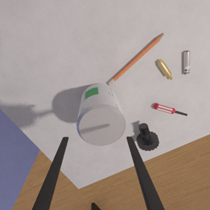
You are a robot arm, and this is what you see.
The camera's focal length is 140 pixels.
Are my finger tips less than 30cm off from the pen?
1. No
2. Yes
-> 2
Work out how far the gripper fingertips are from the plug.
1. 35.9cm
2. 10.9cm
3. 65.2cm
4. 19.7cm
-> 4
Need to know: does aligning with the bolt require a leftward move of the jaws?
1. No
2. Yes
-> 1
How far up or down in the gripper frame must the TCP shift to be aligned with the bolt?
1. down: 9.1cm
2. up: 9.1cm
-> 1
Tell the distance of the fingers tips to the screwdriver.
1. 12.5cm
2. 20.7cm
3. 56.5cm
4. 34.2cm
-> 2
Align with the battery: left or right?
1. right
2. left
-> 1
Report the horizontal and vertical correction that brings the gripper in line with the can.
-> right: 0.5cm; up: 0.9cm
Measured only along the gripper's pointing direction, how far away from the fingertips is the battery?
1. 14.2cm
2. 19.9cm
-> 1
